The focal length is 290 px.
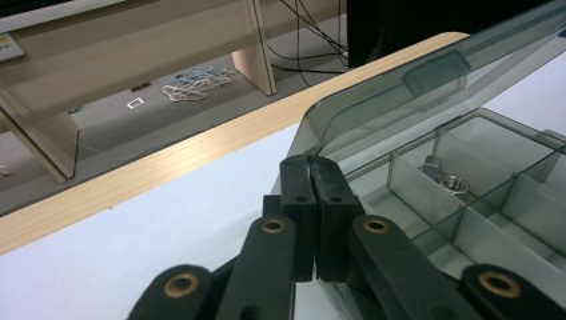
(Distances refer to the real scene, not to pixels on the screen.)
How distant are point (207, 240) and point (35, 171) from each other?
1887 mm

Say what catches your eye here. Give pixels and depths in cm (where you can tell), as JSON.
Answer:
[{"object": "smoky lid", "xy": [401, 100]}, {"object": "metal nut", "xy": [455, 183], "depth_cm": 22.2}]

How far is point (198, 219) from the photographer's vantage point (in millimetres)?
260

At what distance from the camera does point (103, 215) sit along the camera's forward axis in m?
0.284

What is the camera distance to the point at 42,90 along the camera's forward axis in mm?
1247

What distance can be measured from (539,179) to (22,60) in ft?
5.321

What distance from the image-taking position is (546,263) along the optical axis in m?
0.143

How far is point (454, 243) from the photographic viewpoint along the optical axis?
193mm

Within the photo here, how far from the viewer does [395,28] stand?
1248 mm

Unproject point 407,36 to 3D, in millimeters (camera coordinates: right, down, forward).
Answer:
(554, -549, 1277)

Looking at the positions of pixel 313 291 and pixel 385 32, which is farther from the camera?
pixel 385 32

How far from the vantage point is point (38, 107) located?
1.275 metres

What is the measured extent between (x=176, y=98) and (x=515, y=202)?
2.077 metres

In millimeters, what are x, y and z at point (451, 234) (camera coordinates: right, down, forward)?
(110, 48, 187)

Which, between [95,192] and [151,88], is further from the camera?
[151,88]

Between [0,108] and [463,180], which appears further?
[0,108]

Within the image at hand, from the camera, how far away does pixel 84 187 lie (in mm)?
357

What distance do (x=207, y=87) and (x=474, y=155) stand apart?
204.7 cm
